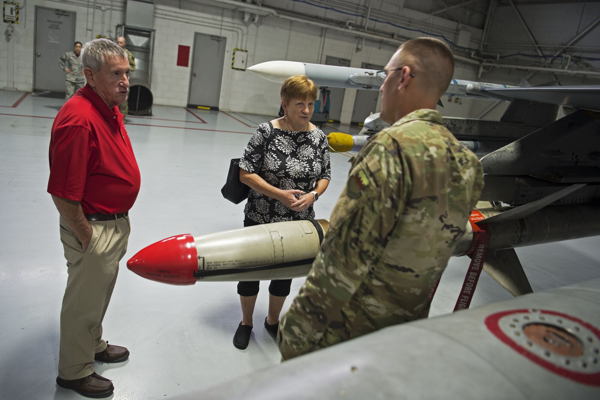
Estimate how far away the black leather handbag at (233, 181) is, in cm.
264.8
